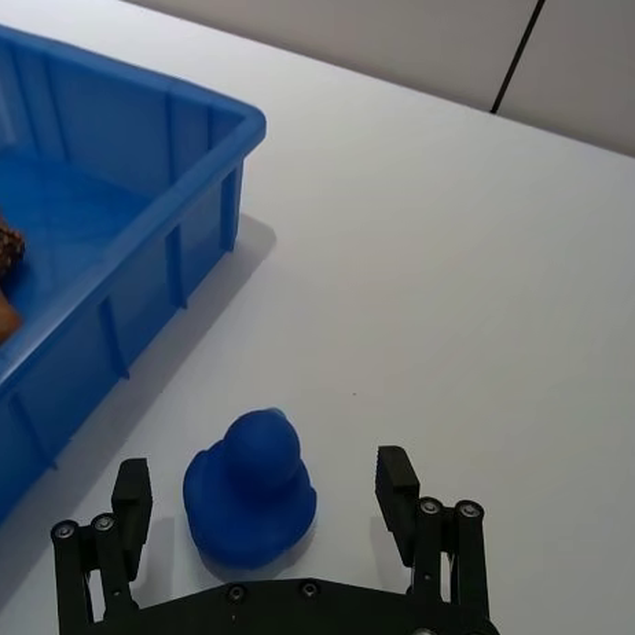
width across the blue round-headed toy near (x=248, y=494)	42 mm
